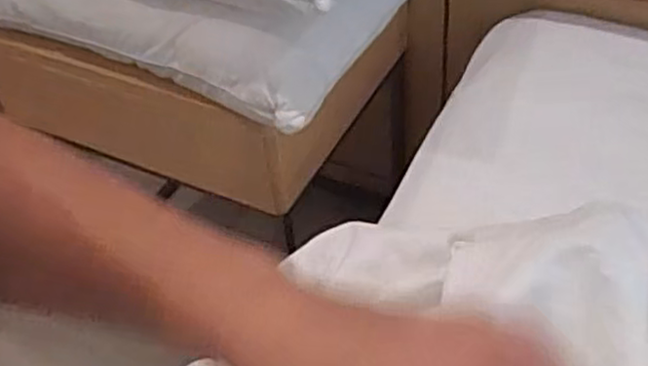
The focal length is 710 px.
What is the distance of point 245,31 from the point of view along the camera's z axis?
83.1cm

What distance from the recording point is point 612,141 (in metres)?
0.892

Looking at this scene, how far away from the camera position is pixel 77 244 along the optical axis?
319 millimetres

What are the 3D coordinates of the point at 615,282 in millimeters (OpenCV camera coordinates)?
(211, 70, 511)

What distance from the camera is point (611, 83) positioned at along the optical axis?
932 millimetres

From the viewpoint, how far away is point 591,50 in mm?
975

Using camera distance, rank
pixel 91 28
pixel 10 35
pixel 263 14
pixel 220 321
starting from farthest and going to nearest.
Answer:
1. pixel 10 35
2. pixel 91 28
3. pixel 263 14
4. pixel 220 321

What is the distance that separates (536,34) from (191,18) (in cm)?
50.3

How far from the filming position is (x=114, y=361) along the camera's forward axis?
4.522 ft

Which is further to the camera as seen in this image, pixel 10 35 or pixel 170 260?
pixel 10 35

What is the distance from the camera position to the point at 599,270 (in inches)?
20.37

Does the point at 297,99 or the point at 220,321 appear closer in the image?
the point at 220,321

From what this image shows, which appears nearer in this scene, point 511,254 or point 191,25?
point 511,254

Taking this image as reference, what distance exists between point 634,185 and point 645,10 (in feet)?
1.069

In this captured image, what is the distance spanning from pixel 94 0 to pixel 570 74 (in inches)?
25.31

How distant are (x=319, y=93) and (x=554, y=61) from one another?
13.80 inches

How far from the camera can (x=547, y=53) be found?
0.973 metres

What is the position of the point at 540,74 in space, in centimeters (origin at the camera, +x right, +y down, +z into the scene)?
(29.9, -15.0, 94.6)

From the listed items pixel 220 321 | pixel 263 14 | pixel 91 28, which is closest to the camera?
pixel 220 321

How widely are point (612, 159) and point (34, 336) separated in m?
1.074

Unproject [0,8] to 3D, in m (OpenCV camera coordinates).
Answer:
(-0.465, -0.254, 1.023)

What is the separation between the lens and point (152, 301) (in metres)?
0.316

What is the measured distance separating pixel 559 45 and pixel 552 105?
0.412 feet
